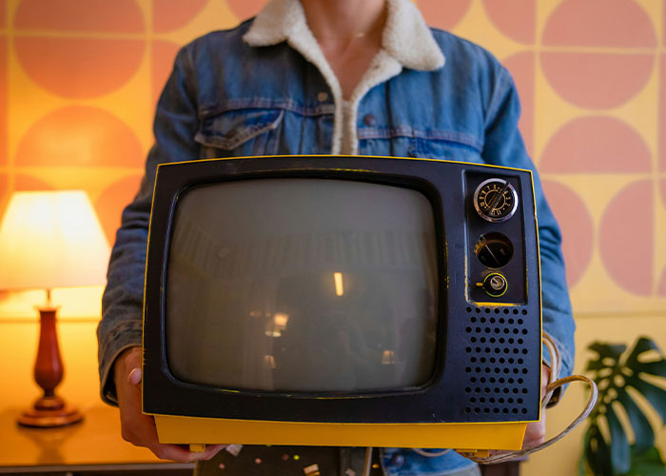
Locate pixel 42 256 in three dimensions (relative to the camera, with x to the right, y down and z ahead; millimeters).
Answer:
(-662, 42, 1378)

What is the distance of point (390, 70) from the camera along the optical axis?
0.78 metres

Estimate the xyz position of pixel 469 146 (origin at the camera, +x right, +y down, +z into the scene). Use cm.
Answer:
(18, -12, 78)

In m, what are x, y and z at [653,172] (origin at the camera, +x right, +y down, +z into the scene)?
(0.94, -0.19, 1.78)

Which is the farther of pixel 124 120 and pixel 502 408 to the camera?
pixel 124 120

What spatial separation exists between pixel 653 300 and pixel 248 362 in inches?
62.9

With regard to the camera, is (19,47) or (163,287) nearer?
(163,287)

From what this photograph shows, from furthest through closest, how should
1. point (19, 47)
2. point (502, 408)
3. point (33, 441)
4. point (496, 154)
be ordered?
point (19, 47) → point (33, 441) → point (496, 154) → point (502, 408)

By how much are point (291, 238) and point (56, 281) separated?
1018 millimetres

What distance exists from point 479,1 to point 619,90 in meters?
0.49

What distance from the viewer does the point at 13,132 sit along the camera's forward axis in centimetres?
162

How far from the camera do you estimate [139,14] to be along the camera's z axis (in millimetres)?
1628

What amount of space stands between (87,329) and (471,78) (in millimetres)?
1299

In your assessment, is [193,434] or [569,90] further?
[569,90]

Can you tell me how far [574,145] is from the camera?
1742mm

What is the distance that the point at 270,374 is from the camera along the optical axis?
0.55 m

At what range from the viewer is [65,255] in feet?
4.57

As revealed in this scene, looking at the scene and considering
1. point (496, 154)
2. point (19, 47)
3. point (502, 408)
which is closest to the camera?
point (502, 408)

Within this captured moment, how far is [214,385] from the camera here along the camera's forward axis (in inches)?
22.0

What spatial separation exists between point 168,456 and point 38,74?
137 centimetres

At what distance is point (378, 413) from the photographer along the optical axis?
0.54 metres

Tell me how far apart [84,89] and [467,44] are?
1170 mm

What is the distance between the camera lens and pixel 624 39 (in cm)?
175
